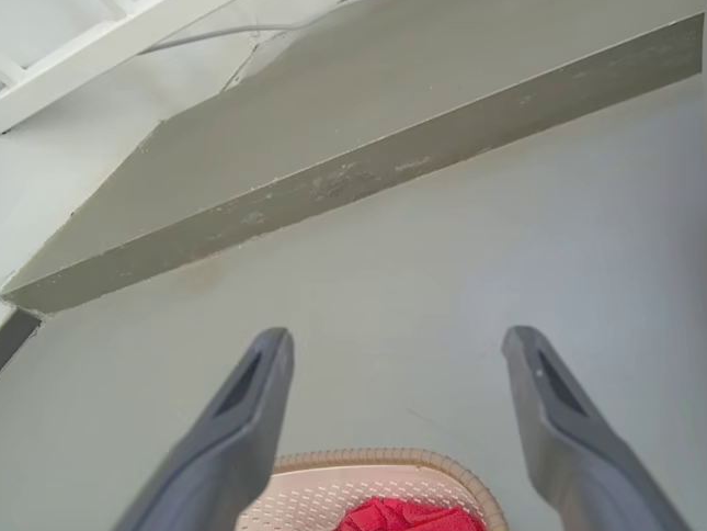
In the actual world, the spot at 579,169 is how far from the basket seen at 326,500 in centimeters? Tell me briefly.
About 40.1 centimeters, straight-line.
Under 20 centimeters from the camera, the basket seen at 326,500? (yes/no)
No
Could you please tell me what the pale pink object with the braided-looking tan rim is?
A basket
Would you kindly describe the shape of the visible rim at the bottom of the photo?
It is a curved rim with rounded corners.
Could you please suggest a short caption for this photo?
Gripper above a basket holding red fabric
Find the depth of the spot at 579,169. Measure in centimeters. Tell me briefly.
54.0 centimeters or so.
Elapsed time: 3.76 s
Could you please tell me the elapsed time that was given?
3.76 s
